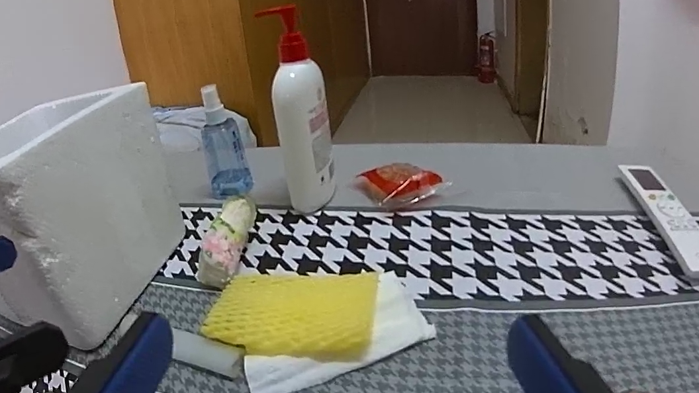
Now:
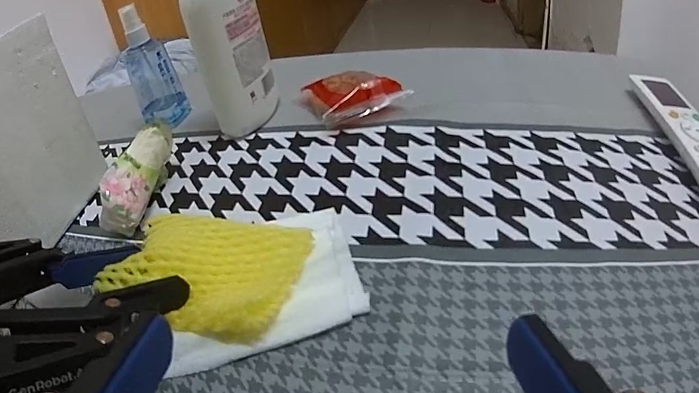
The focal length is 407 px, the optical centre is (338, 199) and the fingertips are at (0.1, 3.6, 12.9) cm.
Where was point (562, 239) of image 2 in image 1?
[568, 294]
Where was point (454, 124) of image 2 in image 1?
[483, 210]
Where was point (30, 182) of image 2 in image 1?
[129, 235]
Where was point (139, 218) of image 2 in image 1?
[233, 275]
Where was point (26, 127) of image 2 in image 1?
[129, 185]
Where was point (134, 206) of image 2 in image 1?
[230, 264]
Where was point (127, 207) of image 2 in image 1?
[226, 264]
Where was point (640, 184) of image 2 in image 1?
[624, 252]
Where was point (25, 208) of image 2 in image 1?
[124, 257]
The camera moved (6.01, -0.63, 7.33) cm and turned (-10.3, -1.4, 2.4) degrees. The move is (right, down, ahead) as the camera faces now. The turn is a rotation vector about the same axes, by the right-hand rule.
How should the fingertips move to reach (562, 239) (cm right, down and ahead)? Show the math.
Same point in image 1: (568, 294)
Lens distortion: too large to triangulate
Depth ≈ 19.4 cm
Right of the camera ≈ 12.0 cm
Down from the camera ≈ 2.2 cm
Offset = (right, down, depth) - fingertips = (12.0, 2.2, 19.4) - (0.1, 3.6, 12.9) = (11.9, -1.4, 6.5) cm
Is that point where the fingertips would close? no
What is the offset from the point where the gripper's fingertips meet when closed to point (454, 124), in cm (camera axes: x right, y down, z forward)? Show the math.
Same point in image 1: (483, 210)
Lens distortion: too large to triangulate
Depth ≈ 29.0 cm
Right of the camera ≈ 8.6 cm
Down from the camera ≈ -5.5 cm
Offset = (right, down, depth) - fingertips = (8.6, -5.5, 29.0) - (0.1, 3.6, 12.9) = (8.5, -9.1, 16.1) cm
Is that point where the fingertips would close? no
